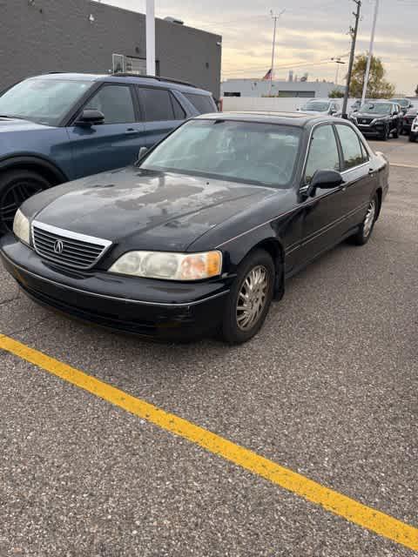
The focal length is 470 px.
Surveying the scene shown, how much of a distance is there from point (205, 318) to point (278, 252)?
1008 millimetres

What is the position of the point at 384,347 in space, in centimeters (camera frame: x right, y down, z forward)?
(131, 52, 348)

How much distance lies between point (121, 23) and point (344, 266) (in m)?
22.3

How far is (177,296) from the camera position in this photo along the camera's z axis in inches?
106

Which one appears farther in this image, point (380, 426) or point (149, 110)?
point (149, 110)

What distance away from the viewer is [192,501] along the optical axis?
2.05 metres

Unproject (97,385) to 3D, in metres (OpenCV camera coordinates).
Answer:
(-0.68, 0.65, 2.83)

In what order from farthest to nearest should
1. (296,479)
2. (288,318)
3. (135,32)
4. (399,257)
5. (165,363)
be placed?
1. (135,32)
2. (399,257)
3. (288,318)
4. (165,363)
5. (296,479)

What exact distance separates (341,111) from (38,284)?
128 ft

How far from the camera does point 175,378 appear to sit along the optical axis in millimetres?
2945

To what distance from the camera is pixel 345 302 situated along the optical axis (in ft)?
14.0

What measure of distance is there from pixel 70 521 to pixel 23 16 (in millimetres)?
20719

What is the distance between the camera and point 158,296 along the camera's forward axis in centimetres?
267

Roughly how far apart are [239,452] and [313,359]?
1.13 meters

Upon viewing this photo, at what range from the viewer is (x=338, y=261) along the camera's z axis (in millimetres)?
5402

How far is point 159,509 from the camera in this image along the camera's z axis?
6.59 ft

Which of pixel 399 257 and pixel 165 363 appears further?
pixel 399 257

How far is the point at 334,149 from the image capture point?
4.62m

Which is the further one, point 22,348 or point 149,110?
point 149,110

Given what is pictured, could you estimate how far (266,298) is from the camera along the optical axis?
3.51 m

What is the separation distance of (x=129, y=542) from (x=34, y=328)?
77.1 inches

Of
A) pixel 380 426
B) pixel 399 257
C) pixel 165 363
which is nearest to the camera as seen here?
pixel 380 426

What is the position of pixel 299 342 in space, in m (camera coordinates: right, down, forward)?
(0.67, 0.48, 3.49)
